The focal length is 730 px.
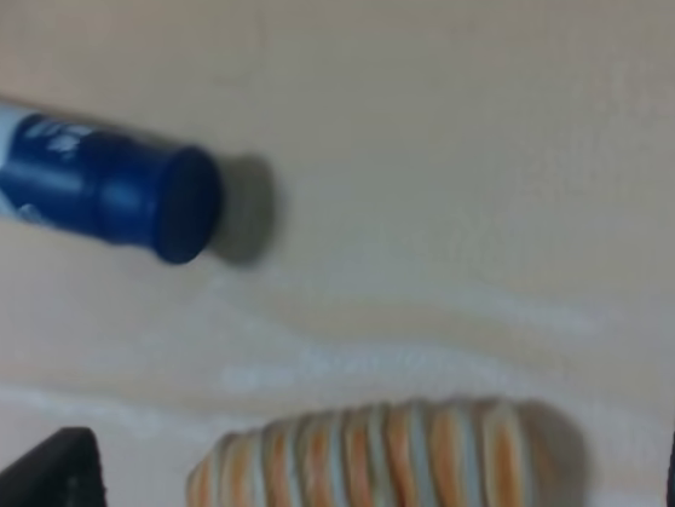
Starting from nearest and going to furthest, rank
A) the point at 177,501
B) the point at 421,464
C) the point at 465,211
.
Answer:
the point at 421,464 < the point at 465,211 < the point at 177,501

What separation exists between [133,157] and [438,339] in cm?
14.7

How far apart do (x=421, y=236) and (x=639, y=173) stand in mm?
88

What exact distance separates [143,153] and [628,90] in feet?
0.635

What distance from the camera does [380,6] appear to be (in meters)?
0.311

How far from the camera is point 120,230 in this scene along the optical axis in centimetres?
30.8

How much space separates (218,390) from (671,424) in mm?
197

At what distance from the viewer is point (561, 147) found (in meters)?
0.288

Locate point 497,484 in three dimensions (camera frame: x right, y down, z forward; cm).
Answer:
(6.0, 8.6, 27.1)

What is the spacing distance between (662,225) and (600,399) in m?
0.072

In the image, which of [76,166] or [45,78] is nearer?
[76,166]

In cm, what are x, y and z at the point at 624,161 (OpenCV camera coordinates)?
(11.0, -3.5, 28.0)

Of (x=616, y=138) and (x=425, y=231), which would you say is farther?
(x=425, y=231)

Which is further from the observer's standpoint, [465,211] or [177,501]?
[177,501]

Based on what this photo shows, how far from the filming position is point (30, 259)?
1.244 ft

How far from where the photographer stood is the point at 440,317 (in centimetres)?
30.8

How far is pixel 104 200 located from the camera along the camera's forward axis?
0.303 meters

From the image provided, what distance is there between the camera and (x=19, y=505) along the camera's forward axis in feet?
0.308

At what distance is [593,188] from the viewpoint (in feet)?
0.935

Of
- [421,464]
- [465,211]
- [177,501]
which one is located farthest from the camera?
[177,501]

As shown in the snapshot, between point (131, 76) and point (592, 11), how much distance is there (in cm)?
21.0

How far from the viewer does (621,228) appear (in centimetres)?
28.2

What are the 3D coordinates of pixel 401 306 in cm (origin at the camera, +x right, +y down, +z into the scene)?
(2.7, 2.3, 31.4)
